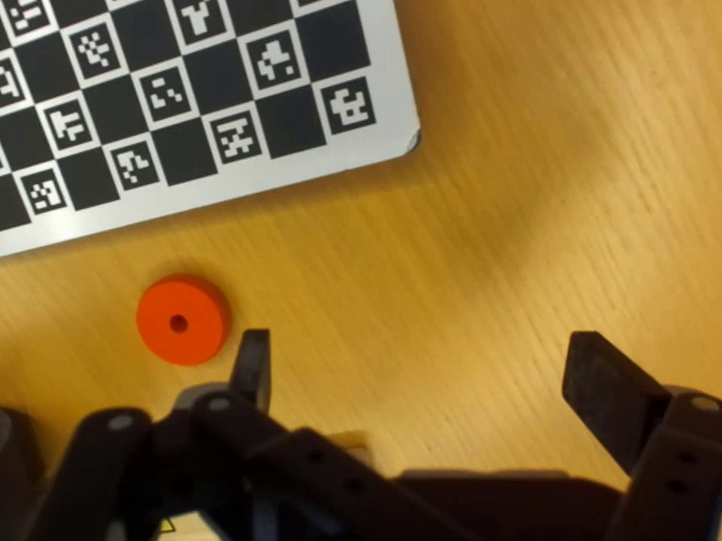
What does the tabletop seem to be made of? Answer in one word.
wood

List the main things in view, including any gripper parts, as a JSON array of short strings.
["checkered marker board", "round disc with a center hole", "black gripper", "table"]

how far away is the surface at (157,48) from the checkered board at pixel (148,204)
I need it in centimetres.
5.4 centimetres

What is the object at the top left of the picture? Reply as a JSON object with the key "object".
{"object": "black and white checkered calibration board"}

